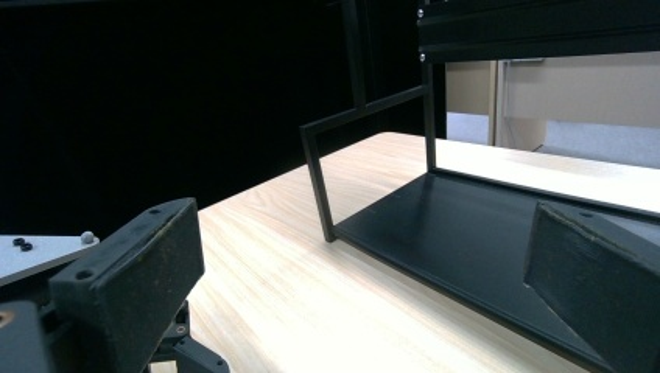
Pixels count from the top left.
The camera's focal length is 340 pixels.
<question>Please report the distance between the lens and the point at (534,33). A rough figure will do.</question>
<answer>29 cm</answer>
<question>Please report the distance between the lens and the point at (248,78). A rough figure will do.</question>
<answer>129 cm</answer>
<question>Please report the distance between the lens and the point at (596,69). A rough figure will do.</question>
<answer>123 cm</answer>
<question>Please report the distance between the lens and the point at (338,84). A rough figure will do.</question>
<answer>155 cm</answer>
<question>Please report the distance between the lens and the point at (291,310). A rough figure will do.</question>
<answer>27 cm</answer>
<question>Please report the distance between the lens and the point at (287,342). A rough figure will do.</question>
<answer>24 cm</answer>
